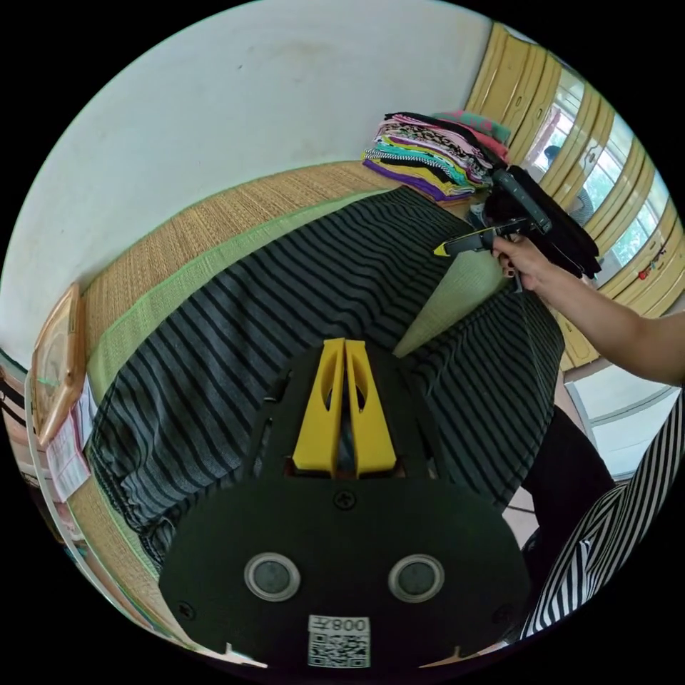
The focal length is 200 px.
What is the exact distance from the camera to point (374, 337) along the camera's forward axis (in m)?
0.30

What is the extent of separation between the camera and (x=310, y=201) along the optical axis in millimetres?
449

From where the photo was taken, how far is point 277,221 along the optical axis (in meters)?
0.40

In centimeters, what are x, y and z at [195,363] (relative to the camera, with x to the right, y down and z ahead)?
(-22.2, 2.1, 24.7)

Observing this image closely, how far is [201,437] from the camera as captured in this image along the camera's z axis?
205mm

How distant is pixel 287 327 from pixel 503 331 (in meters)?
0.43

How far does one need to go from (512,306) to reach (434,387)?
0.32m

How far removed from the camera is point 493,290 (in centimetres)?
41.9

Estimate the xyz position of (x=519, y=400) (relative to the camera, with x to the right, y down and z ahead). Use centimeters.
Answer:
(32.1, 9.5, 28.3)

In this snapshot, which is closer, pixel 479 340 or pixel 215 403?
pixel 215 403

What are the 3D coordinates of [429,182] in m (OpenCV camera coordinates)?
(0.286, -0.578, 0.515)

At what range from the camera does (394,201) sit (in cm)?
49.6

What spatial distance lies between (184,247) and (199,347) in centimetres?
29.3

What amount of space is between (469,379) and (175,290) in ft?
1.85

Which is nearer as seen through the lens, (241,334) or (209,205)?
(241,334)

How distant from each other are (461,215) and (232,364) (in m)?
0.84

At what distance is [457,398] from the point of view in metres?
0.28

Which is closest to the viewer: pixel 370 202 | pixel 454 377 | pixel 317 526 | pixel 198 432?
pixel 317 526

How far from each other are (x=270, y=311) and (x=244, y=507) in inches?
11.34

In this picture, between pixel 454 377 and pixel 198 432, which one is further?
pixel 454 377

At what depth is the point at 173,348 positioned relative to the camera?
0.25 meters

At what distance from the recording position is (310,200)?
1.485ft

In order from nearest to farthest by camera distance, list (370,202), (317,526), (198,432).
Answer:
(317,526) → (198,432) → (370,202)
